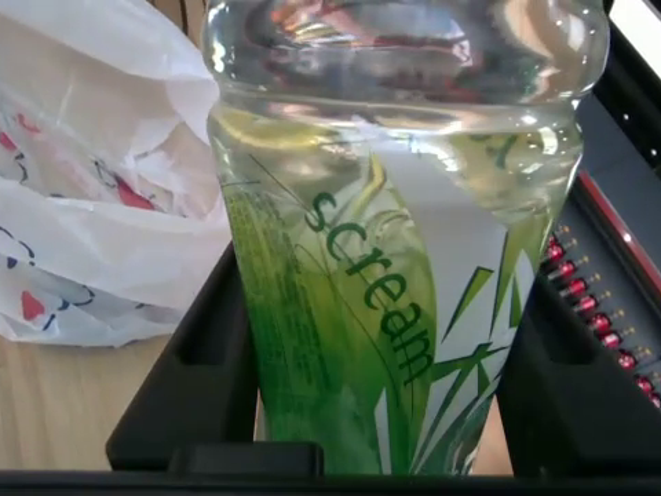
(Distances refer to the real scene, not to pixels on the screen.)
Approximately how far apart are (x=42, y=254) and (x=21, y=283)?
1.1cm

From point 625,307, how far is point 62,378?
202.0 cm

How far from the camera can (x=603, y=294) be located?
1.745m

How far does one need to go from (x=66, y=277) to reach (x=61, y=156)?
13.2 centimetres

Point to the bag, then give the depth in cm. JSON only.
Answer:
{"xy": [51, 179], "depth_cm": 23.2}

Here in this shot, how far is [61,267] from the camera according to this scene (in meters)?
0.146

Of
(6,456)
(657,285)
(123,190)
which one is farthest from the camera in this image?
(657,285)

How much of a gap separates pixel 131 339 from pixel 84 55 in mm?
210

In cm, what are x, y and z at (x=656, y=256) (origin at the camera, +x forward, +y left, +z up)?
(172.3, -127.7, -3.5)

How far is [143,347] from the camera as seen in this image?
200mm

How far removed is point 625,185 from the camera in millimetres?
1825

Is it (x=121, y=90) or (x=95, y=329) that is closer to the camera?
(x=95, y=329)

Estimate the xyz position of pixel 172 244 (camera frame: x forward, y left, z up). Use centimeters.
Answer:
(17.9, 6.3, 0.1)

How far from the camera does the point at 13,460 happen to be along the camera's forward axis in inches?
5.91

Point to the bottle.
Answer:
[397,248]

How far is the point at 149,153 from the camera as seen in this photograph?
1.083 ft

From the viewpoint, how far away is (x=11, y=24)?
0.825ft

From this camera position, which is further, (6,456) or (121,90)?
(121,90)

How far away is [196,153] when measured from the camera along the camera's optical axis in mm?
366
